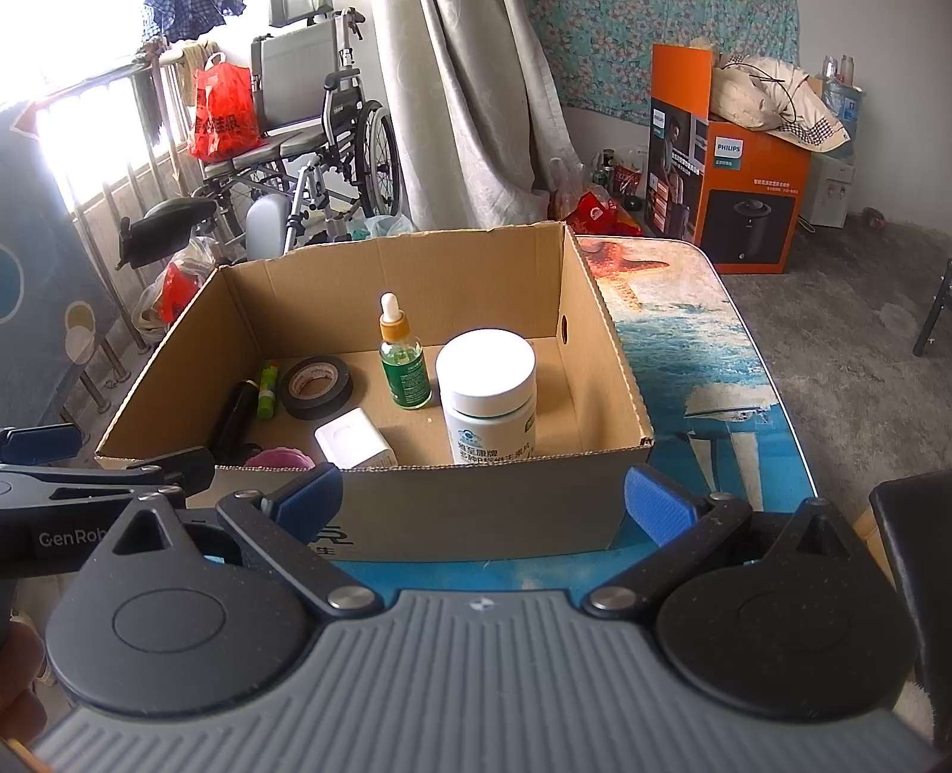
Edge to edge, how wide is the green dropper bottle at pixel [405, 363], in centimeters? I'd estimate 3 cm.
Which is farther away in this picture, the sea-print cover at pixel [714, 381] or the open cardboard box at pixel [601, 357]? The sea-print cover is further.
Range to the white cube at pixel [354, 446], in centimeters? The depth is 30 cm.
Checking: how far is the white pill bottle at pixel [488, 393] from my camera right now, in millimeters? Approximately 220 mm.
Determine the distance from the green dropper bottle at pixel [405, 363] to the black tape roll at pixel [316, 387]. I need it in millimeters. Close to 106 mm.
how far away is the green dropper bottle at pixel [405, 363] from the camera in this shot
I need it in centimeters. 33 cm from the camera.
